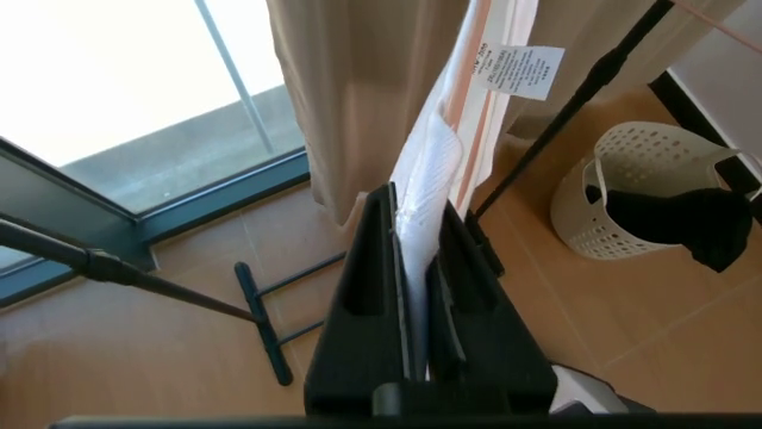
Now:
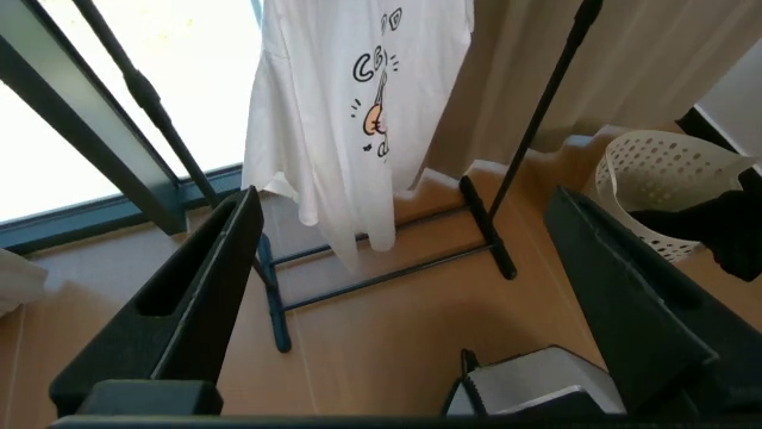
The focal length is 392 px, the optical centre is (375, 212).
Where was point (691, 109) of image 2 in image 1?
[663, 72]
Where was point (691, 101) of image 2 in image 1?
[663, 66]
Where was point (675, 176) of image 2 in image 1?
[653, 160]
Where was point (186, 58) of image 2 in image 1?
[118, 99]
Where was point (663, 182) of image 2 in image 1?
[641, 165]
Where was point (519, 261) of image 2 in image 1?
[506, 260]
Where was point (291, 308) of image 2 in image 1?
[286, 341]
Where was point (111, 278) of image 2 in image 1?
[83, 335]
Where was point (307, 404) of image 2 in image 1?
out of view
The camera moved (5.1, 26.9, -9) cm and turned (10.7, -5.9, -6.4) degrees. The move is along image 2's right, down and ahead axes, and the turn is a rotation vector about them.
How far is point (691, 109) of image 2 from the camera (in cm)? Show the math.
Same point in image 1: (663, 72)
Lens distortion: small
Corrected for the turn = (663, 72) rotated by (-10.7, 5.9, 6.4) degrees = (727, 178)
Parallax in y = 178 − 109 = 69 px
Pixels from centre = 178 − 212 = -34 px
Depth = (focal length × move down − pixels from centre × move ahead) / parallax = (392 × 26.9 − (-34) × (-9)) / 69 = (10544.8 − 306) / 69 = 10238.8 / 69 = 148.4 cm
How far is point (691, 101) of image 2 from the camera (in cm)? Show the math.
Same point in image 1: (663, 66)
Lens distortion: small
Corrected for the turn = (663, 66) rotated by (-10.7, 5.9, 6.4) degrees = (727, 172)
Parallax in y = 172 − 101 = 71 px
Pixels from centre = 172 − 212 = -40 px
Depth = (focal length × move down − pixels from centre × move ahead) / parallax = (392 × 26.9 − (-40) × (-9)) / 71 = (10544.8 − 360) / 71 = 10184.8 / 71 = 143.4 cm
